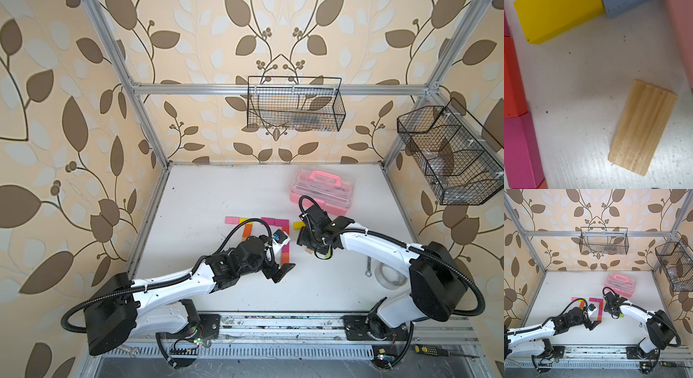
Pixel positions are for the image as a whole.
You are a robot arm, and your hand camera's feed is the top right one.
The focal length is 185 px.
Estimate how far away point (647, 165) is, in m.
0.14
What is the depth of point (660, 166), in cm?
14.6
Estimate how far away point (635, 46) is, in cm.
13.7
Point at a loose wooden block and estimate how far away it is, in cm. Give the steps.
Location: (642, 128)
Edges: (623, 167), (657, 85)
Size in pixels = sqrt((657 - 623)^2 + (167 - 85)^2) = 89 px
Actual size: about 6.1 cm
Distance = focal length * actual size / size in pixels = 185 * 6.1 / 89 = 12.7 cm
